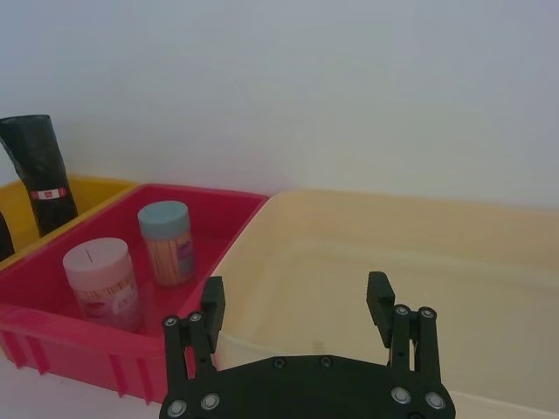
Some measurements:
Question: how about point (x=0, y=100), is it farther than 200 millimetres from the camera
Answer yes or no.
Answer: yes

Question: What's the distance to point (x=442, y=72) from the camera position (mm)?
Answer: Close to 328 millimetres.

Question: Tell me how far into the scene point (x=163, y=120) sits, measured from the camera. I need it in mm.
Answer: It's about 419 millimetres away.

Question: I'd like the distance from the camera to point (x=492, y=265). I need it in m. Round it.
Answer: Looks like 0.38 metres.

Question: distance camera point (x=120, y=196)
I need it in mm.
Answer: It's roughly 412 millimetres from the lens.

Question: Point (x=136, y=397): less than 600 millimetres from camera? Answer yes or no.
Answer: yes

